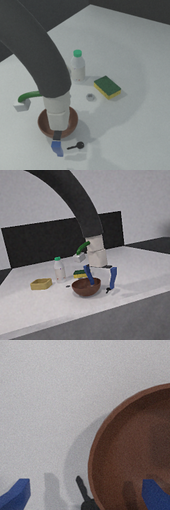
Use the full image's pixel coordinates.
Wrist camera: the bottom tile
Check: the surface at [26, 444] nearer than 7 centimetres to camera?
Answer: No.
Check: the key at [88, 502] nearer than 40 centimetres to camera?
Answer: Yes.
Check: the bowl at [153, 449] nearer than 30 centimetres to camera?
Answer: Yes.
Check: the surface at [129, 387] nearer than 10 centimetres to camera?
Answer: No.
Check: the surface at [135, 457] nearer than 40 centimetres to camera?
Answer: Yes.
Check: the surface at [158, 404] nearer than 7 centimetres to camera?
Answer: No.
